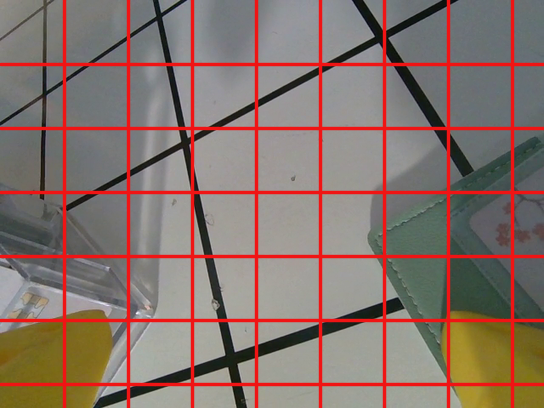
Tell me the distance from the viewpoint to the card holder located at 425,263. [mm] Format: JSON {"estimate_mm": 106}
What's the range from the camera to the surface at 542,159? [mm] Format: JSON {"estimate_mm": 100}
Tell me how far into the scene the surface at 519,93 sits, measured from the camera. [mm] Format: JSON {"estimate_mm": 112}
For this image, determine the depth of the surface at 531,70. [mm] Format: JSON {"estimate_mm": 112}
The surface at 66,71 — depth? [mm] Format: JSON {"estimate_mm": 229}
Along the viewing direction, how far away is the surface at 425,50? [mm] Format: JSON {"estimate_mm": 130}
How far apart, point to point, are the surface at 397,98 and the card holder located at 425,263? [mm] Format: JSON {"estimate_mm": 64}
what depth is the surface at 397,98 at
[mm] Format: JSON {"estimate_mm": 128}
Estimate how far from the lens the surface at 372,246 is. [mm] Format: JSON {"estimate_mm": 115}
